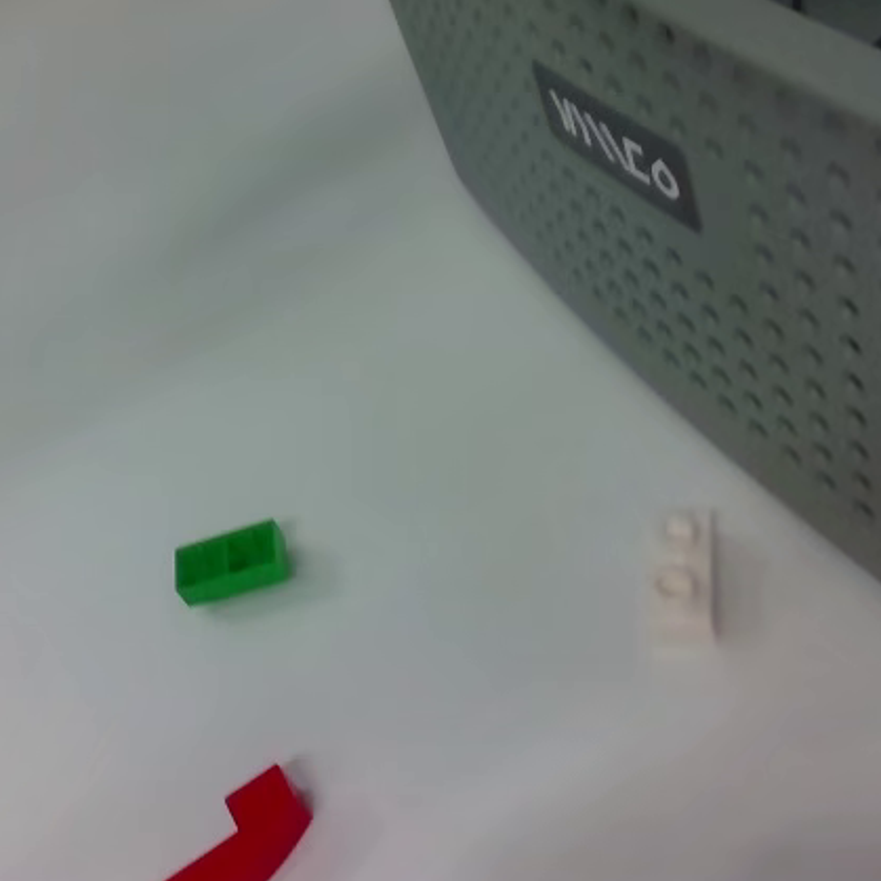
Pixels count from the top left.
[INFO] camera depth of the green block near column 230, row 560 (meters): 0.369
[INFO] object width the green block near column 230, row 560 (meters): 0.018
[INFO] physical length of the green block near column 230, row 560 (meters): 0.035
